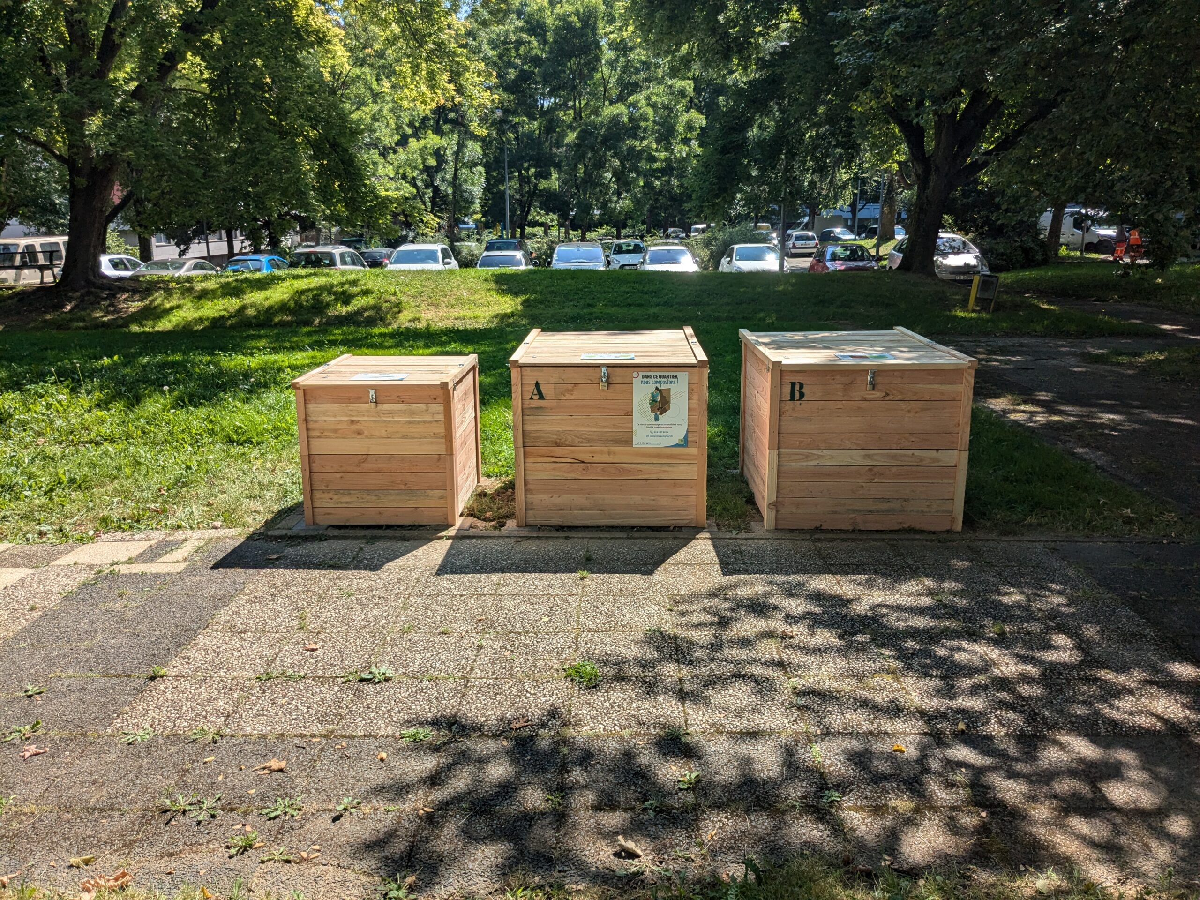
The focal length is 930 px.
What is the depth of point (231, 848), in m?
2.541
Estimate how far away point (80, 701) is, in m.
3.335
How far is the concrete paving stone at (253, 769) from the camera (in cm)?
295.6
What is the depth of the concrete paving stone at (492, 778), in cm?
295.2
